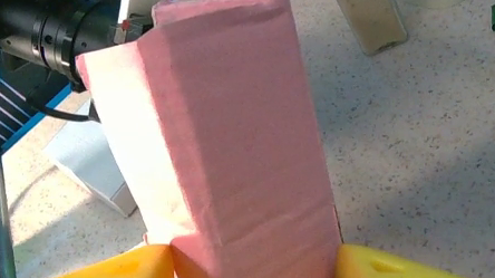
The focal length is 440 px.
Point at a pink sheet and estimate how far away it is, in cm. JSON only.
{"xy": [204, 103], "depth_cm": 7.6}
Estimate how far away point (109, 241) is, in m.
0.422
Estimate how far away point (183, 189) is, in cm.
7.7
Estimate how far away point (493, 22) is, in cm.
34.7
